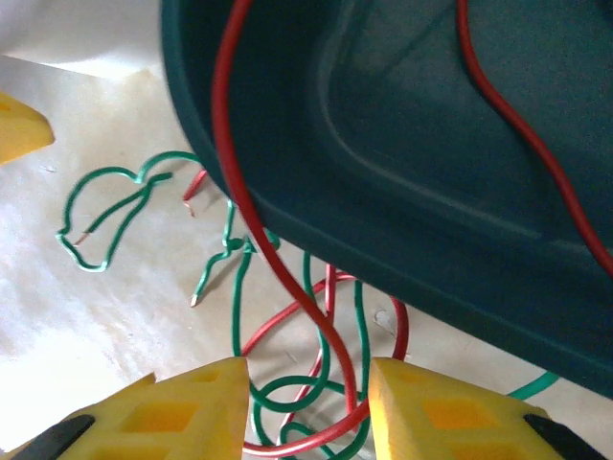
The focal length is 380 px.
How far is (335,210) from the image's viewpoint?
0.305 feet

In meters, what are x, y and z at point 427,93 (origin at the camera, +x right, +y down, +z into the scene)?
(0.040, -0.047, 0.125)

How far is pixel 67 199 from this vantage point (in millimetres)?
188

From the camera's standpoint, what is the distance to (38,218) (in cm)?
19.6

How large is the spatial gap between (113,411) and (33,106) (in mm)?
188

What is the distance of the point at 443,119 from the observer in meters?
0.12

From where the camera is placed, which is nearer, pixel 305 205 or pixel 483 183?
pixel 305 205

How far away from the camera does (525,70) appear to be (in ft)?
0.38

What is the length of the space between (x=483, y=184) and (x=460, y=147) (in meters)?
0.01

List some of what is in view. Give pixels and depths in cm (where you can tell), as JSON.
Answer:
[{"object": "red wire", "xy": [216, 105]}, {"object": "teal bin", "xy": [431, 192], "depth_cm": 12.6}]

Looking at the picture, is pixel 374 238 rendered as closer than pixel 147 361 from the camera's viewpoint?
Yes

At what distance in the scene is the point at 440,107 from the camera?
124mm

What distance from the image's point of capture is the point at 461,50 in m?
0.12

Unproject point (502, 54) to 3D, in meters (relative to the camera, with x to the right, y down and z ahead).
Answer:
(0.061, -0.056, 0.116)

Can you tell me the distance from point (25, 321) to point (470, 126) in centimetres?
24.2

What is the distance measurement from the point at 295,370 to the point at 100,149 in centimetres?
13.6

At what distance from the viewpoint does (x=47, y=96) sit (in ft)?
0.61

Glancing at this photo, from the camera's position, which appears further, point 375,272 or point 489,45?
point 489,45
